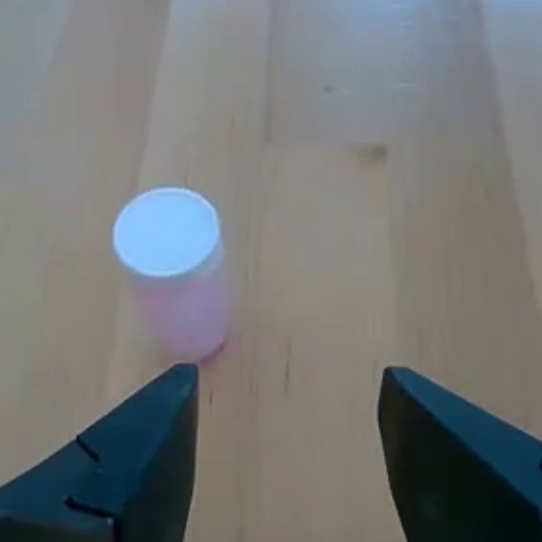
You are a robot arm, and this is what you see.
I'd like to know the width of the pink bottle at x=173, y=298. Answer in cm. Approximately 2.5 centimeters.
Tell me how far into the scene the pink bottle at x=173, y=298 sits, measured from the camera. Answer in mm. 161 millimeters, roughly.
